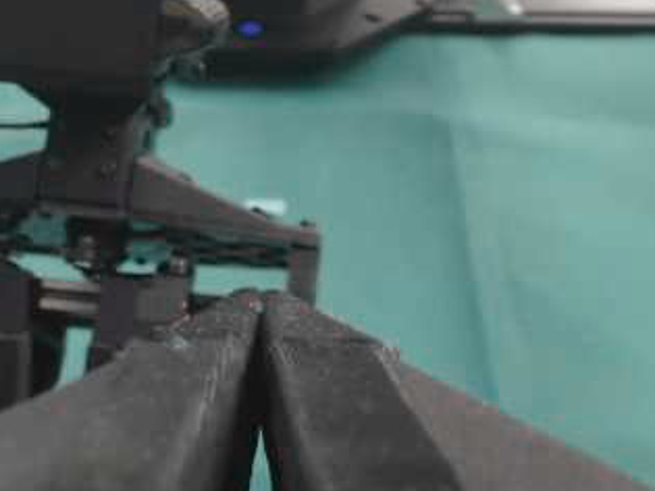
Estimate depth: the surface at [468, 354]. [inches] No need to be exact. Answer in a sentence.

It's roughly 21 in from the lens.

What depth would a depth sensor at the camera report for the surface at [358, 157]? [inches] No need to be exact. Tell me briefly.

Close to 26 in.

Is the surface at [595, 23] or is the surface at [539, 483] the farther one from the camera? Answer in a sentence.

That's the surface at [595, 23].

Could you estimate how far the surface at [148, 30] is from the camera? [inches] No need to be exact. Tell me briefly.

13 in or so.

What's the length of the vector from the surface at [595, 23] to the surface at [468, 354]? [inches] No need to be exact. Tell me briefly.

roughly 12 in

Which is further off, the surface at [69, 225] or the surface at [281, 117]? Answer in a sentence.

The farther one is the surface at [281, 117].

